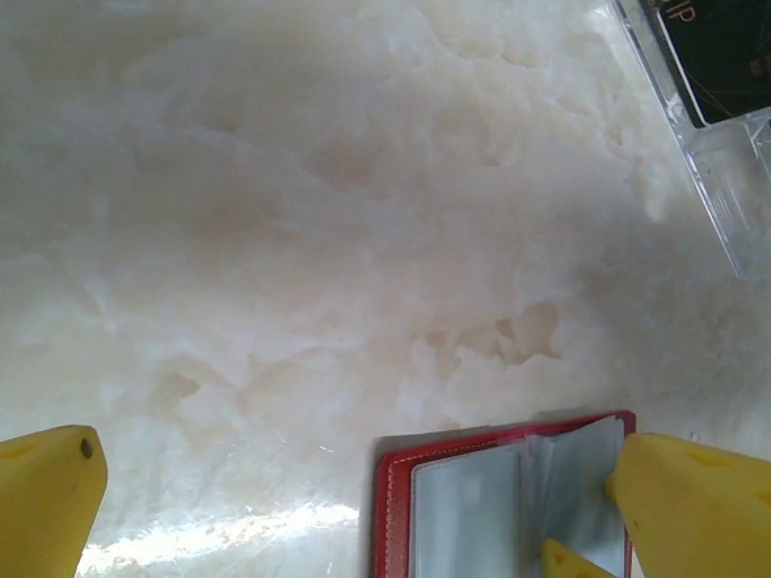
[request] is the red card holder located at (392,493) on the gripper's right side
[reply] yes
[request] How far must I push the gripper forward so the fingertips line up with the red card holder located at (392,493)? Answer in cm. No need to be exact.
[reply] 6 cm
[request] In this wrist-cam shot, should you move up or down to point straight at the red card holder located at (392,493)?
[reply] down
